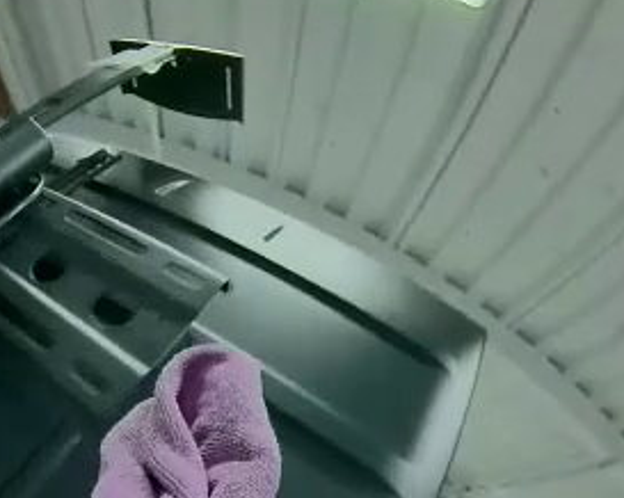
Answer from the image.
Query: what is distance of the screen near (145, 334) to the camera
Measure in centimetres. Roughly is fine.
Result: Estimated at 18 cm.
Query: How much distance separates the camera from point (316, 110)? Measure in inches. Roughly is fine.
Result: Depth: 66 in.
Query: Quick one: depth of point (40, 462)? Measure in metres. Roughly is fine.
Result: Close to 0.16 m.
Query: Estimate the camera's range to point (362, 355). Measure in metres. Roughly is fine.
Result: Its depth is about 0.31 m.
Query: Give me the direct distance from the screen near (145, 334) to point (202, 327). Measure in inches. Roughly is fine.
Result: It comes to 4 in.
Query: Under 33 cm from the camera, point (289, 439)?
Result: yep
